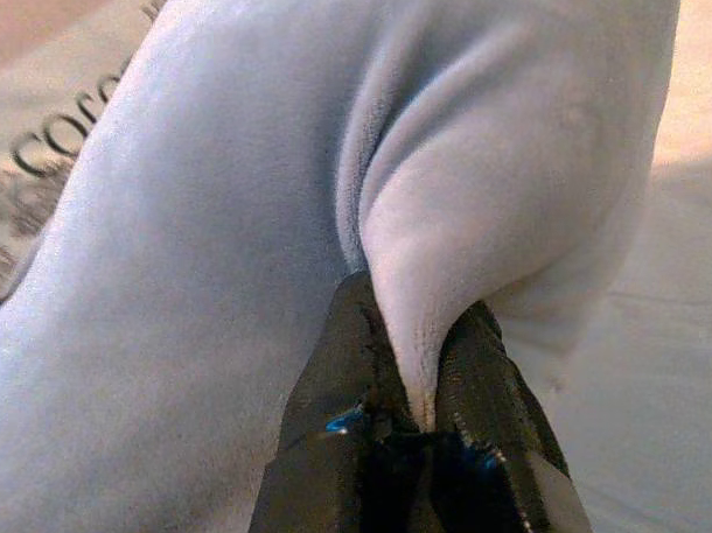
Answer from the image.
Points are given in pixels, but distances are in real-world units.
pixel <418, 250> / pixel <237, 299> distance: 0.046 metres
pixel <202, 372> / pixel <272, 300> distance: 0.020 metres
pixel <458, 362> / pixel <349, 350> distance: 0.015 metres
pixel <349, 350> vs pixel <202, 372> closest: pixel <349, 350>
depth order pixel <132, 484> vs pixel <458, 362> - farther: pixel <132, 484>
